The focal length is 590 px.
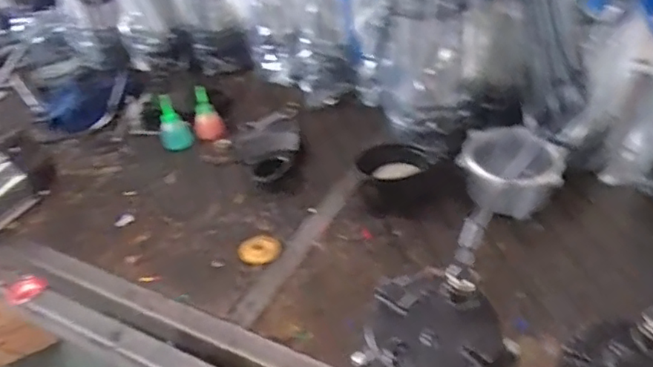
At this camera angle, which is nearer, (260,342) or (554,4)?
(554,4)

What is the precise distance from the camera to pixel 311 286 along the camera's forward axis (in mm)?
889

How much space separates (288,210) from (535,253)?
1.389 feet

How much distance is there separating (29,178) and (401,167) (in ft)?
2.217

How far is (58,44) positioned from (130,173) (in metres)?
0.602

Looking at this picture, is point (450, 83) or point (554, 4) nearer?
point (554, 4)

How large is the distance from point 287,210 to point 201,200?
169mm

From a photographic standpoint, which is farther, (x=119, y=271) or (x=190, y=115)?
(x=190, y=115)

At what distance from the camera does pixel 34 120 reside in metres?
1.341

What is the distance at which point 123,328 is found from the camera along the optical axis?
88.2 centimetres

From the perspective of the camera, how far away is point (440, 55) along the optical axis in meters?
0.934

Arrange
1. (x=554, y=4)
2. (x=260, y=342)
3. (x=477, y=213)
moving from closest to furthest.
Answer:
1. (x=477, y=213)
2. (x=554, y=4)
3. (x=260, y=342)

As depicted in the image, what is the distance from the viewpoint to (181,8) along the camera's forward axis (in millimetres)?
1371

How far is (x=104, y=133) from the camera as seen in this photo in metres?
1.267

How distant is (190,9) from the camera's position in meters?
1.369

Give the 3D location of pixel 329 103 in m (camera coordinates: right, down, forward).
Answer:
(0.008, -0.178, 1.297)

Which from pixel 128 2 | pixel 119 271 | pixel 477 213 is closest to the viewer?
pixel 477 213

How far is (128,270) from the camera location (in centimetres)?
97.3

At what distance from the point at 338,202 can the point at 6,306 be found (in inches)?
21.93

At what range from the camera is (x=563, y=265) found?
95.1 cm

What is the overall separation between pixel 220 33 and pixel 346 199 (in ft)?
2.095

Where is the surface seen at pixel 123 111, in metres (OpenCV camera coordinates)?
(-0.447, -0.159, 1.306)

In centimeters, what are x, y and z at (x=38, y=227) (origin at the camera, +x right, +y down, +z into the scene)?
(-52.7, 8.0, 109.9)
